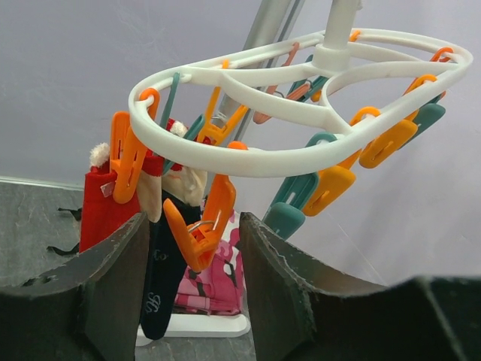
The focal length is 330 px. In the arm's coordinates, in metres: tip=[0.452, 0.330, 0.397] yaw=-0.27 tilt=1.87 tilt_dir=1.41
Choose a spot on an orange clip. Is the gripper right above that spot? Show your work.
Orange clip: at (198, 237)
Going straight down, the gripper lands at: (194, 218)
Gap right in the image: about 0.007 m
Gap up in the image: about 0.002 m
Image right, in the arm's axes = (cos(yaw), sin(yaw)) = (cos(-0.27), sin(-0.27)) = (0.964, -0.267)
Image up, in the arm's axes = (-sin(yaw), cos(yaw)) = (0.267, 0.964)
Move = gap right * image right + gap up * image up = 0.007 * (0.964, -0.267) + 0.002 * (0.267, 0.964) = (0.007, 0.000) m
New position = tip + move = (0.452, 0.330) + (0.007, 0.000) = (0.459, 0.330) m
Distance to move = sqrt(0.007^2 + 0.000^2) = 0.007 m
Lined up (within 0.02 m)? 0.007 < 0.02, so yes
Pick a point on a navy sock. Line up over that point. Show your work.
Navy sock: at (169, 265)
Going straight down, the gripper lands at: (194, 218)
Gap right in the image: about 0.027 m (measured in the arm's xy plane; from this camera angle, the point appears left of the landing spot)
Gap up in the image: about 0.105 m (measured in the arm's xy plane; from this camera angle, the point appears below the landing spot)
Image right, in the arm's axes = (cos(yaw), sin(yaw)) = (cos(-0.27), sin(-0.27)) = (0.964, -0.267)
Image up, in the arm's axes = (-sin(yaw), cos(yaw)) = (0.267, 0.964)
Move = gap right * image right + gap up * image up = 0.027 * (0.964, -0.267) + 0.105 * (0.267, 0.964) = (0.054, 0.094) m
New position = tip + move = (0.452, 0.330) + (0.054, 0.094) = (0.506, 0.424) m
Distance to move = sqrt(0.054^2 + 0.094^2) = 0.108 m
Lined up before the move (within 0.02 m)? 0.108 >= 0.02, so no
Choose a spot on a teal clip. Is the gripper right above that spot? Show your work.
Teal clip: at (195, 129)
Going straight down, the gripper lands at: (194, 218)
Gap right in the image: about 0.000 m
Gap up in the image: about 0.097 m
Image right, in the arm's axes = (cos(yaw), sin(yaw)) = (cos(-0.27), sin(-0.27)) = (0.964, -0.267)
Image up, in the arm's axes = (-sin(yaw), cos(yaw)) = (0.267, 0.964)
Move = gap right * image right + gap up * image up = 0.000 * (0.964, -0.267) + 0.097 * (0.267, 0.964) = (0.026, 0.094) m
New position = tip + move = (0.452, 0.330) + (0.026, 0.094) = (0.478, 0.424) m
Distance to move = sqrt(0.026^2 + 0.094^2) = 0.098 m
Lined up (within 0.02 m)? 0.098 >= 0.02, so no
